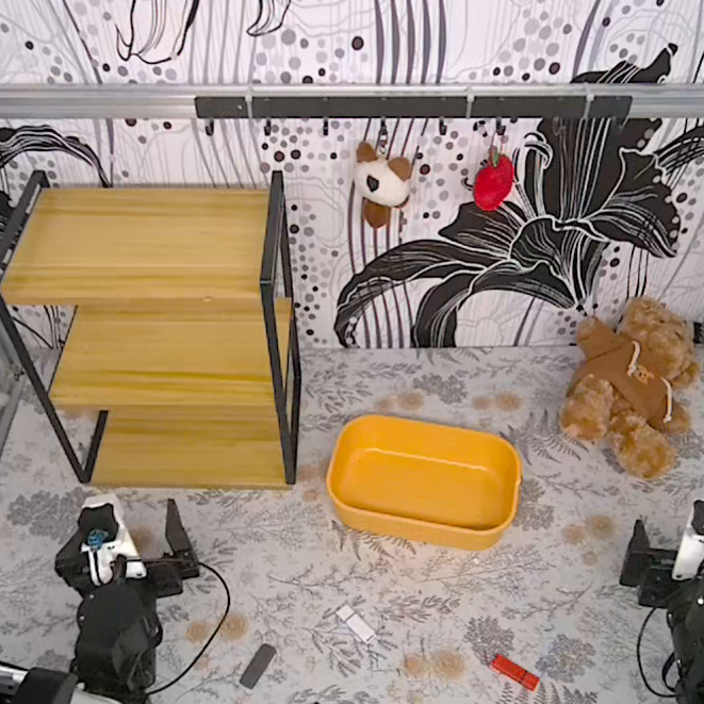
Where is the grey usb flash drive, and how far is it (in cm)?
(261, 661), 92.2 cm
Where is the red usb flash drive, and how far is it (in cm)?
(509, 667), 90.3 cm
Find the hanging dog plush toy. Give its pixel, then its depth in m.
(385, 181), 0.961 m
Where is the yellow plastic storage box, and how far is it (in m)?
(389, 485), 1.082 m
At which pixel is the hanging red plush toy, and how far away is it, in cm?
(494, 182), 96.1 cm
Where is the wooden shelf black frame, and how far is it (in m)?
(182, 303), 0.809 m
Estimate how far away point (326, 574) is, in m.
0.995
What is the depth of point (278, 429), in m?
0.969
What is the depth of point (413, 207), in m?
1.088
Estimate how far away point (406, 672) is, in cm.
90.8
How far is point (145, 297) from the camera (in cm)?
81.1
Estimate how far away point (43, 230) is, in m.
0.921
